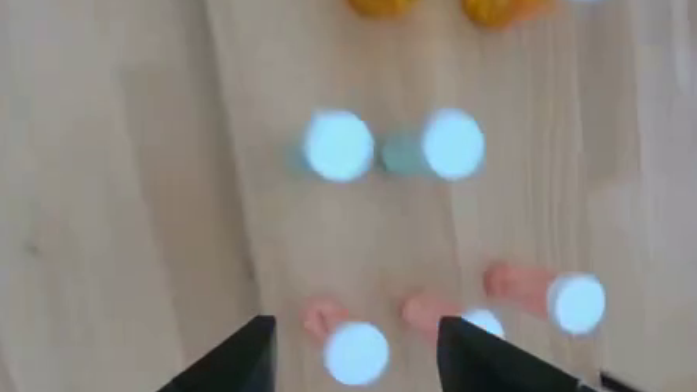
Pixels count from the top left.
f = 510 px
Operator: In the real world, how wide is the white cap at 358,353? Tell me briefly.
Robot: The real-world width of the white cap at 358,353 is close to 2.8 cm.
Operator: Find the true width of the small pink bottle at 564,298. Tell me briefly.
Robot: The width of the small pink bottle at 564,298 is 2.3 cm.
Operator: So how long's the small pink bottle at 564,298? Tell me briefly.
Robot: At its longest, the small pink bottle at 564,298 measures roughly 6.5 cm.
